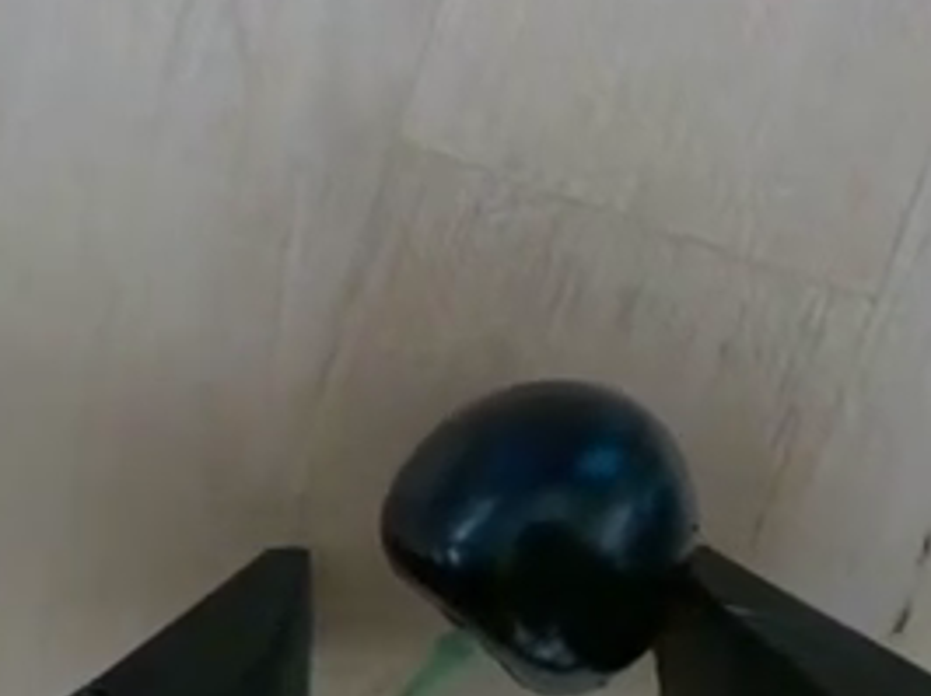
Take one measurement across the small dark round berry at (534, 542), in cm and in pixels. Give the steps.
True span ~ 2.3 cm
Edges: (461, 625), (648, 417)
Apparent span = sqrt((648 - 461)**2 + (625 - 417)**2) = 280 px
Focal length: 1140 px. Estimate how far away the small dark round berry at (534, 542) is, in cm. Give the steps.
Depth = focal length * true span / apparent span = 1140 * 2.3 / 280 = 9.4 cm
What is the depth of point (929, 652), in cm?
10.7
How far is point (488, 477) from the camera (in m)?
0.09
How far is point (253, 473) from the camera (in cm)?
10.6
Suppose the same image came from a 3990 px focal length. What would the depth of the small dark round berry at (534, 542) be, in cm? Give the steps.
Depth = focal length * true span / apparent span = 3990 * 2.3 / 280 = 32.8 cm
